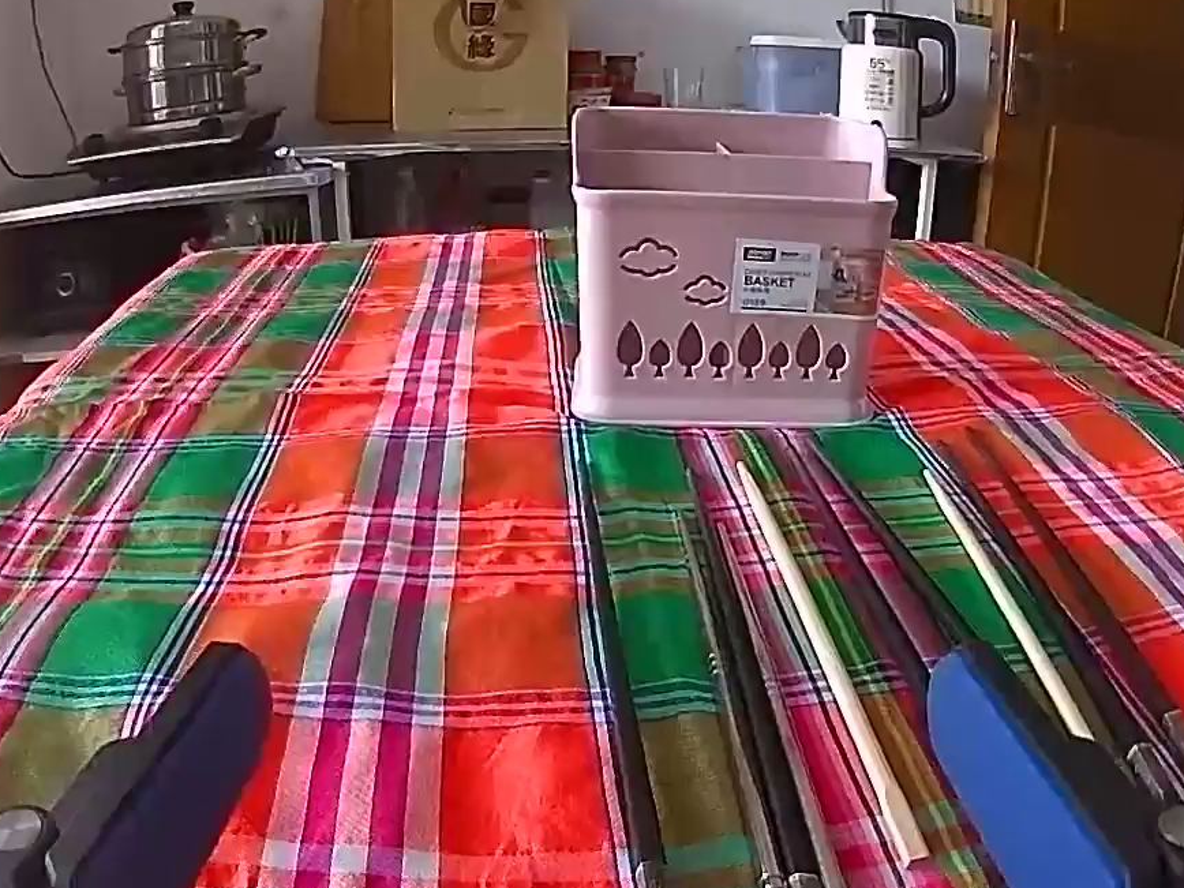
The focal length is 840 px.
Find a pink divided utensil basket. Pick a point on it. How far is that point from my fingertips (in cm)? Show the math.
Where the fingertips would meet: at (600, 630), depth ≈ 13.1 cm
Pink divided utensil basket: at (730, 236), depth ≈ 35.7 cm
Ahead = object depth − fingertip depth = 35.7 − 13.1 = 22.6 cm
Right of the fingertips ≈ 5.6 cm
Down from the fingertips ≈ -11.1 cm
Straight-line distance = √(ahead² + right² + down²) = √(22.6² + 5.6² + (-11.1)²) = 25.8 cm
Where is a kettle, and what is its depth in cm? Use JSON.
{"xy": [881, 63], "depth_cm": 126.4}
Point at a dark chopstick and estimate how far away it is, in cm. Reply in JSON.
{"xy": [630, 771], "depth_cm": 20.3}
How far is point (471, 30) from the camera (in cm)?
133.1
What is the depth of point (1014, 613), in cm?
25.5
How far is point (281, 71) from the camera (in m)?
1.54
